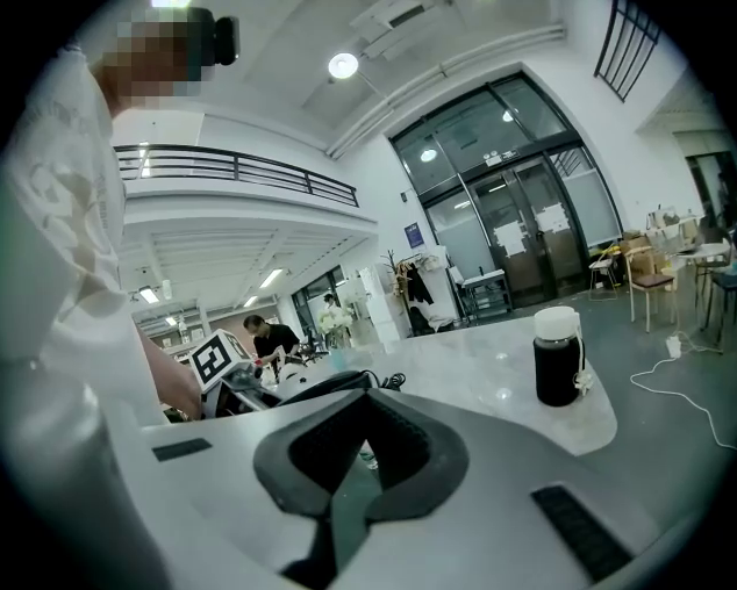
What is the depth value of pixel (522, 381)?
Approx. 27.6 cm
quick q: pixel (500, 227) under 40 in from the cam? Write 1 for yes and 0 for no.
0
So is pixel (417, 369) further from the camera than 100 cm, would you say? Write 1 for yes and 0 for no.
0
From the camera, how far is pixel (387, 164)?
Approx. 325.9 cm
